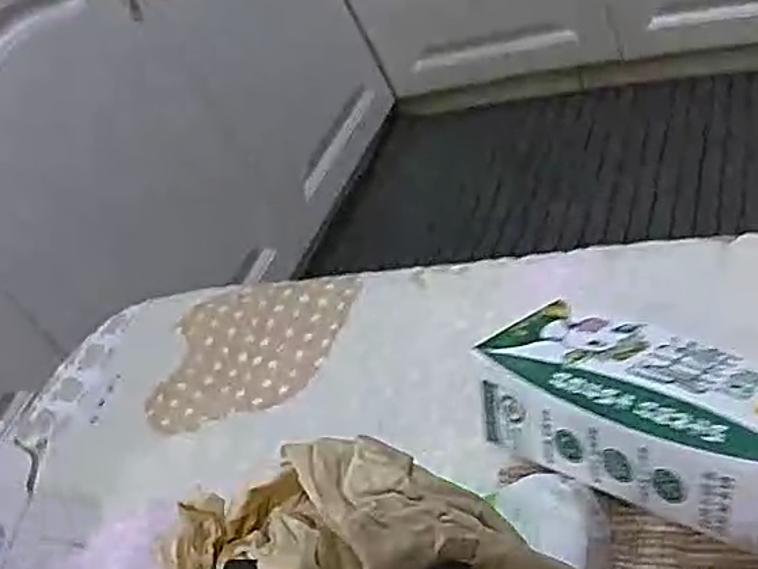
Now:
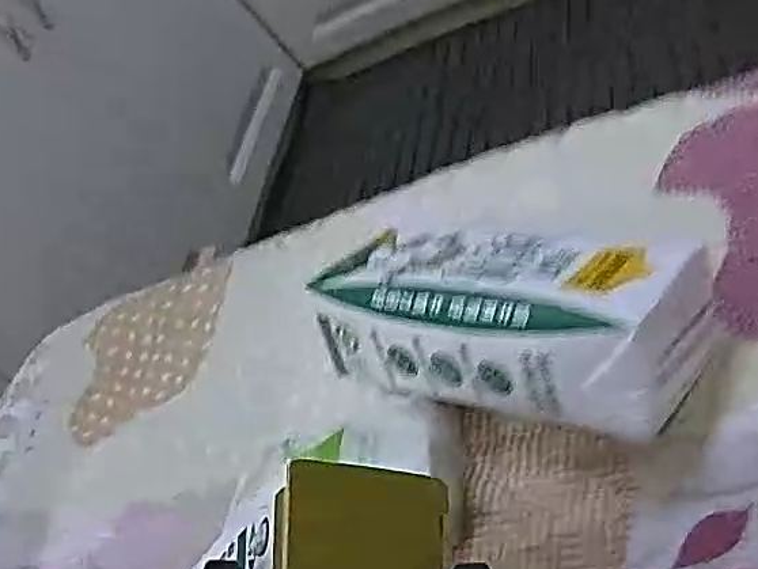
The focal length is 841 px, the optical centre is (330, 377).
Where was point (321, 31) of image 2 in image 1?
[422, 65]
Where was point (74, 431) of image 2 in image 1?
[149, 414]
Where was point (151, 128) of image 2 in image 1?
[240, 120]
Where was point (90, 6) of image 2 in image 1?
out of view
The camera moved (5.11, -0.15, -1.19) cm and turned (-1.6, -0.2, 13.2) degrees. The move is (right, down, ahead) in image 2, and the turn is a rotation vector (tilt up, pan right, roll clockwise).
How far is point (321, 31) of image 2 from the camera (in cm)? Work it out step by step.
Same point in image 1: (422, 65)
Lens distortion: too large to triangulate
Depth by eye ≈ 149.9 cm
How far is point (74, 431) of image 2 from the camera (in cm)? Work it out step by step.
Same point in image 1: (149, 414)
Lens distortion: too large to triangulate
Depth by eye ≈ 42.7 cm
